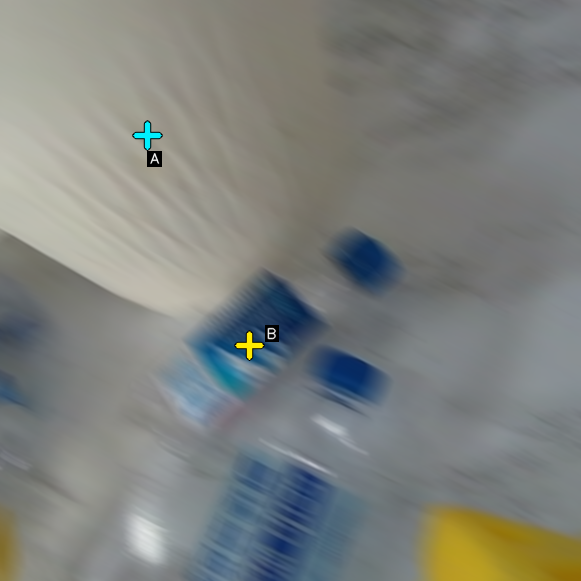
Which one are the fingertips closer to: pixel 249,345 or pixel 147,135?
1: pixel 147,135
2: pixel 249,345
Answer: 1
